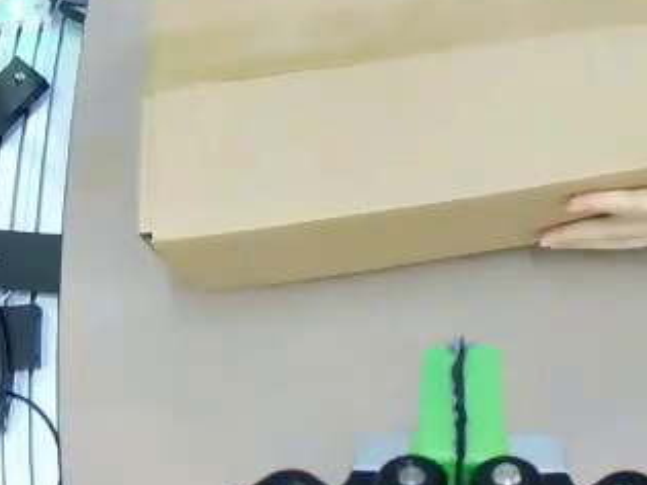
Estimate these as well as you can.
1. How far does the camera sit from the spot at (643, 188)? [centimeters] Tell me briefly.
About 42.7cm from the camera.
2. How far does the camera sit from the spot at (360, 231)? [centimeters] Tell me briefly.
About 43.6cm from the camera.
3. How far does the camera sit from the spot at (3, 140)? [centimeters] Tell me briefly.
About 75.6cm from the camera.
4. How far does the camera sit from the spot at (165, 19)? [centimeters] Tell me briefly.
About 47.9cm from the camera.
5. How far does the camera sit from the spot at (282, 372)? [centimeters] Tell me briefly.
About 48.9cm from the camera.
